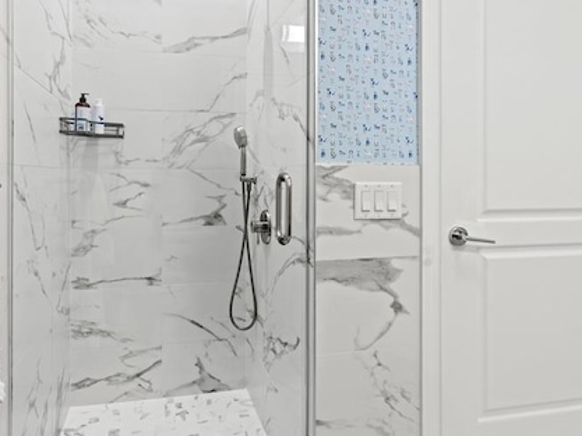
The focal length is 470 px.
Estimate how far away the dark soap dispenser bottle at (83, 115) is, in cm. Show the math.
Endpoints: (83, 92), (81, 132)
Actual size ≈ 17.0 cm
Size in the image = sqrt((83 - 81)^2 + (132 - 92)^2) = 40 px
Depth = focal length * actual size / size in the image = 470 * 17.0 / 40 = 199.8 cm
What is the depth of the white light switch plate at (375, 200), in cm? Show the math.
Endpoints: (353, 200), (402, 200)
Actual size ≈ 14.1 cm
Size in the image = 402 - 353 = 49 px
Depth = focal length * actual size / size in the image = 470 * 14.1 / 49 = 135.2 cm
